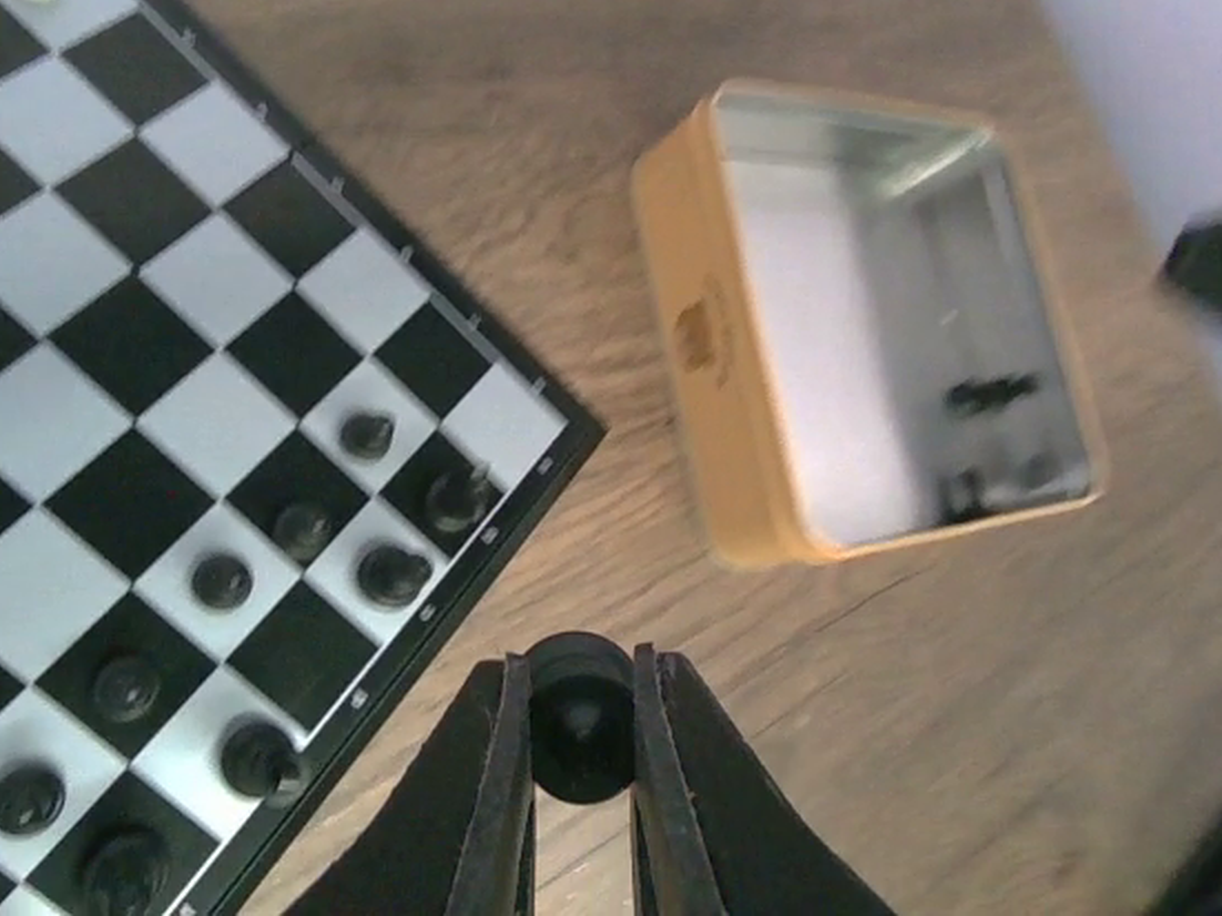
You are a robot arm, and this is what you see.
**Teleop here, how wide is the small black pawn near (395, 573) so I can set the jaws, in millimeters? Just the number.**
20

**Estimate the true distance between the small black pawn near (395, 573) and the board near (138, 300). I need it in millimeters. Just the number.**
108

**Depth reading at the board near (138, 300), in millimeters? Just the number.**
249

**What's the depth to the small black pawn near (395, 573), in millimeters? Just the number.**
255

